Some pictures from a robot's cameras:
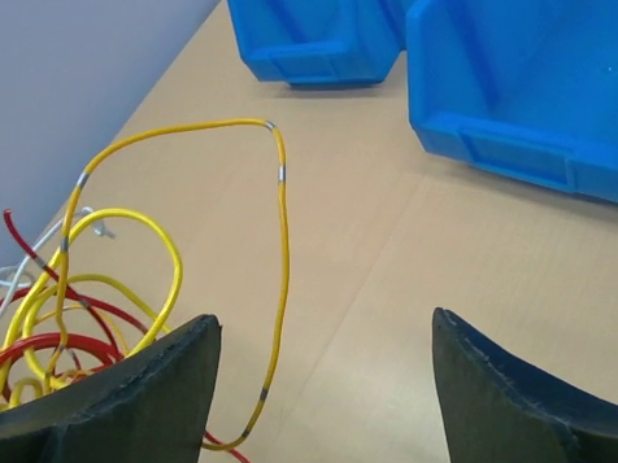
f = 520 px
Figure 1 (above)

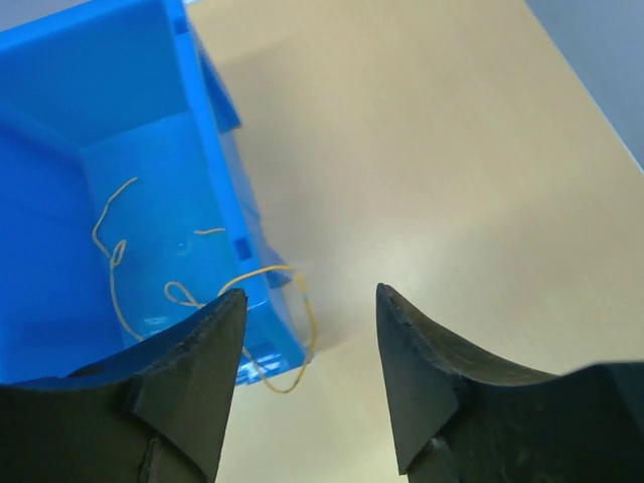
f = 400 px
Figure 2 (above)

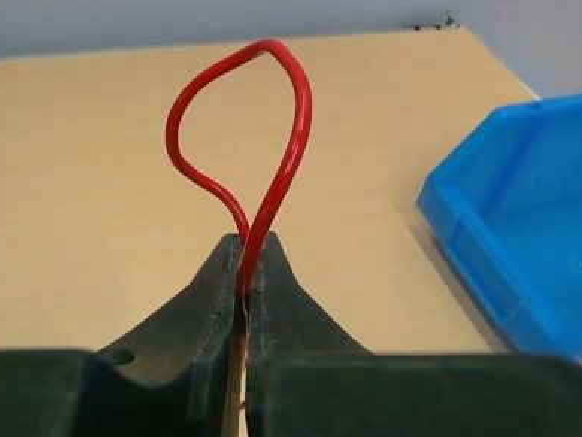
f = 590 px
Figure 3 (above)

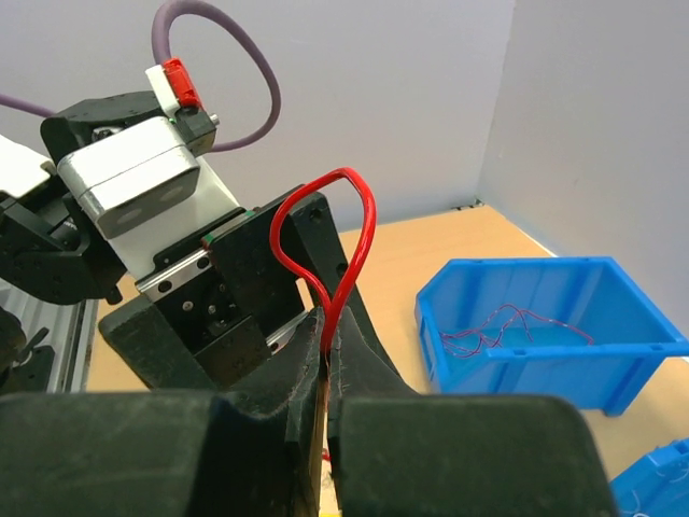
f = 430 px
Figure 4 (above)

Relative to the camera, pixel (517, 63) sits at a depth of 70 cm.
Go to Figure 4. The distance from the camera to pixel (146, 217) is 17 cm.
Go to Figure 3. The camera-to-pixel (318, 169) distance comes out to 50 cm.
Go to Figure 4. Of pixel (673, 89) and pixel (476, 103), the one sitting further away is pixel (476, 103).
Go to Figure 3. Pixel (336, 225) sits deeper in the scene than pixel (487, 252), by 7 cm.
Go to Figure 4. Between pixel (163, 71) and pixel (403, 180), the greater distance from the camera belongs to pixel (403, 180).
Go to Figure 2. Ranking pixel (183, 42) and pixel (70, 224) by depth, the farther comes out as pixel (70, 224).
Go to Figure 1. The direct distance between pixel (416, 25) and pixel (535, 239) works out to 15 cm.
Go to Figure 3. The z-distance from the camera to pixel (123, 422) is 4 cm.
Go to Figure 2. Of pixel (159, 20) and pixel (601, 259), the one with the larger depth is pixel (601, 259).
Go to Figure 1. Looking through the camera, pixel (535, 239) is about 31 cm away.
